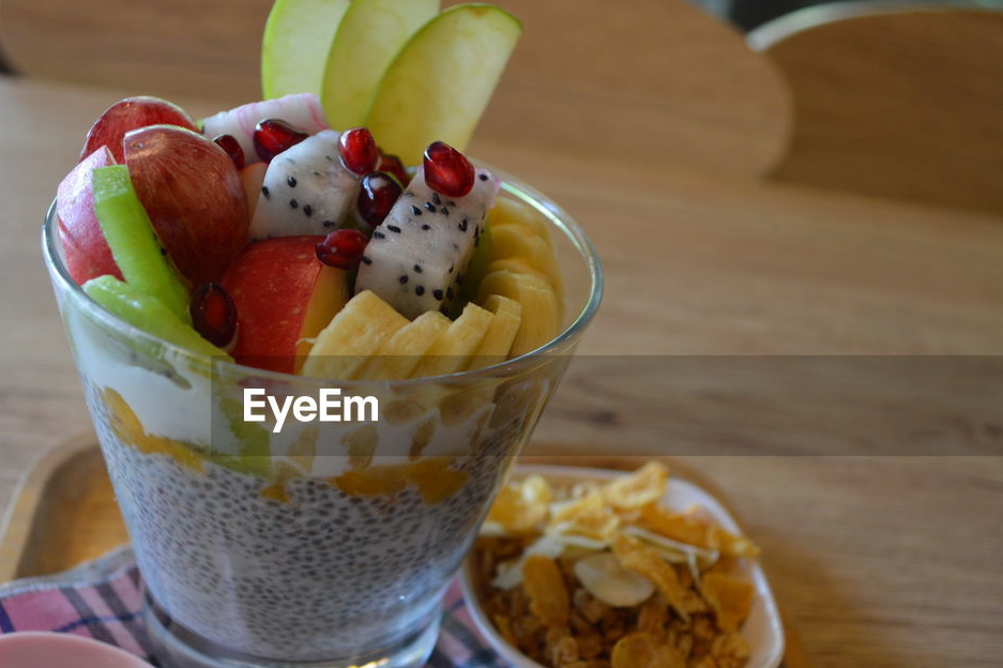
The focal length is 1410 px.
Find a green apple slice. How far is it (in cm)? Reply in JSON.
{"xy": [376, 38], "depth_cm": 28.1}
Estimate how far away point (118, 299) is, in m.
0.226
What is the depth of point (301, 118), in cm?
26.4
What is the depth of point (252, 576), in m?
0.255
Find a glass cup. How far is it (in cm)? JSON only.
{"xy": [307, 492], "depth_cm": 23.5}
